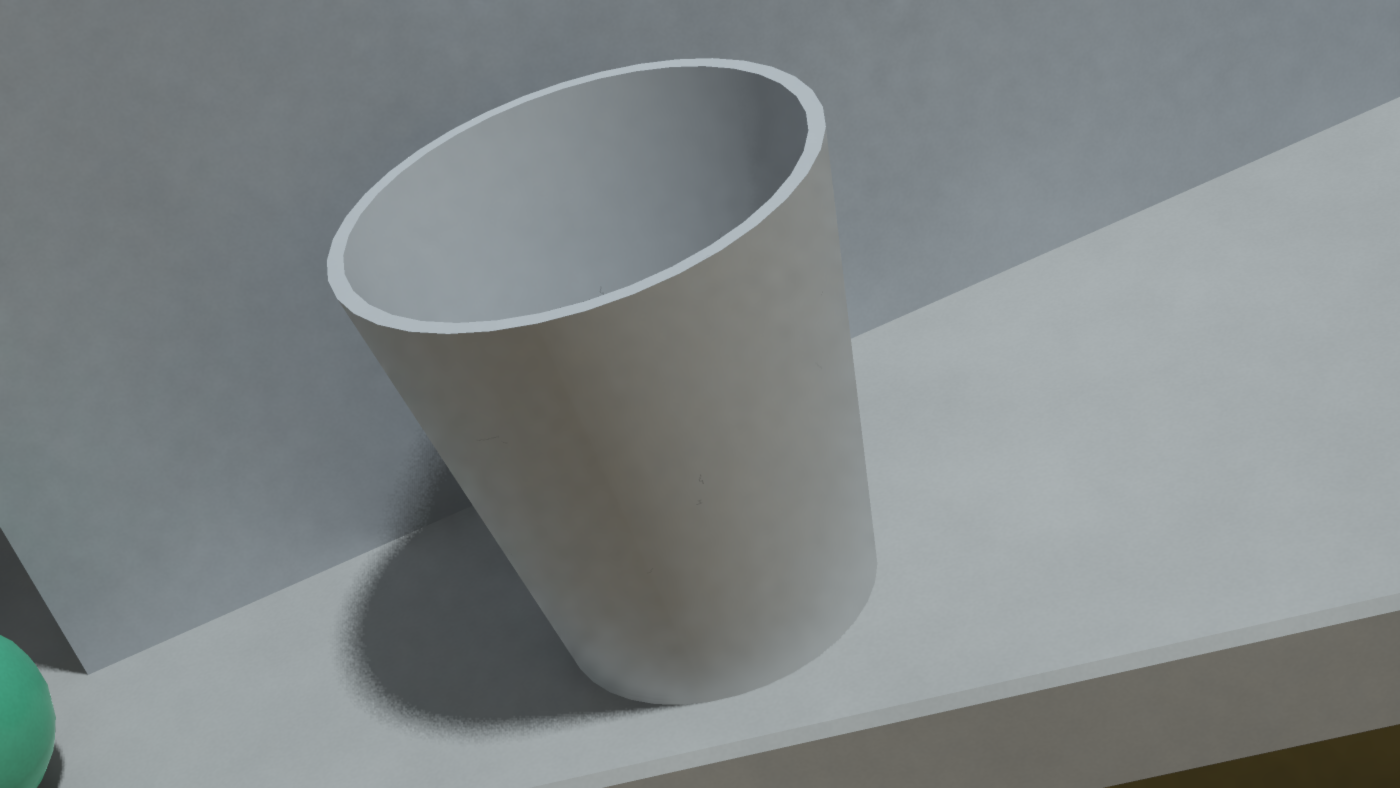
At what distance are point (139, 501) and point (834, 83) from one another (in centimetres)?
17.0

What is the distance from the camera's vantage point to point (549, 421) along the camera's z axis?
0.331 meters

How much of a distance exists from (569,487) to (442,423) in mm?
24

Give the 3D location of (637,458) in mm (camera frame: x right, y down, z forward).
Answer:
(-10, 11, 336)

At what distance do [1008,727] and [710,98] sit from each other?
0.416 feet

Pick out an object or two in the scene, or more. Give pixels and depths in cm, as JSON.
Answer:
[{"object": "cup", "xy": [649, 394], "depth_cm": 32.8}]

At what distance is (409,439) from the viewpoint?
0.441 m

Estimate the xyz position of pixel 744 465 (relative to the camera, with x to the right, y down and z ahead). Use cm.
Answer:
(0.7, 1.2, 34.4)

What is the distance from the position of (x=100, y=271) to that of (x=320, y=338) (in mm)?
46

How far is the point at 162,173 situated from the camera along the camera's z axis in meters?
0.398

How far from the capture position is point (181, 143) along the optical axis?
39.6 cm

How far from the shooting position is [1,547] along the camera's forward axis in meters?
0.497

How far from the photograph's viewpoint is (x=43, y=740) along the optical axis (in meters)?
0.398

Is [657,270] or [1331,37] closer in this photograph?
[657,270]

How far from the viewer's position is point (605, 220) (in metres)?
0.400

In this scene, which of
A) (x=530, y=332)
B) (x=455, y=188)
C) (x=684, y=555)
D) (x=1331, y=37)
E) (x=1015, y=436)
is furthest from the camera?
(x=1331, y=37)

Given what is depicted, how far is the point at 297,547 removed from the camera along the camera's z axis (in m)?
0.444

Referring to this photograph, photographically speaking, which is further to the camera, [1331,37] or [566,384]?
[1331,37]
